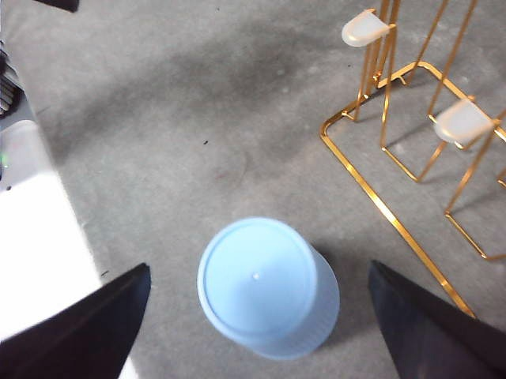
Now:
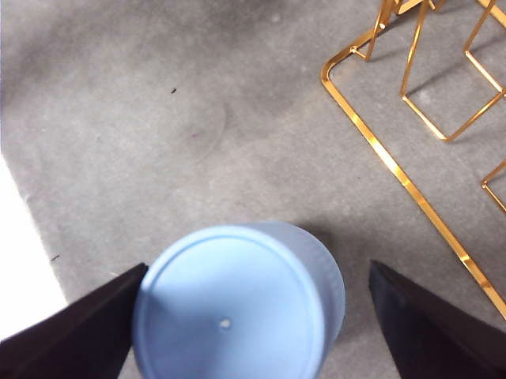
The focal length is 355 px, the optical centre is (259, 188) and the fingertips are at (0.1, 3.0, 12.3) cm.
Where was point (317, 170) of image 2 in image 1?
[318, 203]
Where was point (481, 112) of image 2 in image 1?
[436, 155]
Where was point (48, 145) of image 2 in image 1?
[103, 183]
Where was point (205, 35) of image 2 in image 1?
[231, 101]
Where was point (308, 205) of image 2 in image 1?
[311, 231]
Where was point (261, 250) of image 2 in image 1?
[276, 232]
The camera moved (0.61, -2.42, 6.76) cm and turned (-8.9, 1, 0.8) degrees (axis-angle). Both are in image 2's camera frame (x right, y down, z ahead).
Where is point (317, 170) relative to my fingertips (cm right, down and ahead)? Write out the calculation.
In image 1: (318, 203)
Lens distortion: small
Without the rotation = (318, 203) rotated by (8.9, -1, -0.8) degrees = (312, 147)
Parallax in y = 147 - 170 = -23 px
Pixels from centre = 147 - 188 = -41 px
Depth = (focal length * move down - pixels from centre * move ahead) / parallax = (355 * (-2.42) - (-41) * 6.76) / (-23) = (-859.1 - (-277.16)) / (-23) = -581.94 / (-23) = 25.3 cm
Right of the camera = (x - centre x) * depth / focal length = (317 - 259) * 25.3 / 355 = 4.1 cm
Down from the camera = (y - centre y) * depth / focal length = (170 - 188) * 25.3 / 355 = -1.3 cm
Offset = (right, down, depth) - fingertips = (4.1, -1.3, 25.3) - (0.1, 3.0, 12.3) = (4.0, -4.3, 13.0) cm
Between the fingers? no
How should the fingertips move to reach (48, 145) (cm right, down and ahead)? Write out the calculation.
In image 1: (103, 183)
Lens distortion: small
Without the rotation = (103, 183) rotated by (8.9, -1, -0.8) degrees = (93, 129)
Parallax in x = 93 - 48 = 45 px
Pixels from centre = 93 - 259 = -166 px
Depth = (focal length * move right - pixels from centre * move ahead) / parallax = (355 * 0.61 - (-166) * 6.76) / 45 = (216.55 - (-1122.16)) / 45 = 1338.71 / 45 = 29.7 cm
Right of the camera ~ -17.4 cm
Down from the camera ~ -3.6 cm
Offset = (right, down, depth) - fingertips = (-17.4, -3.6, 29.7) - (0.1, 3.0, 12.3) = (-17.5, -6.6, 17.4) cm
Between the fingers? no
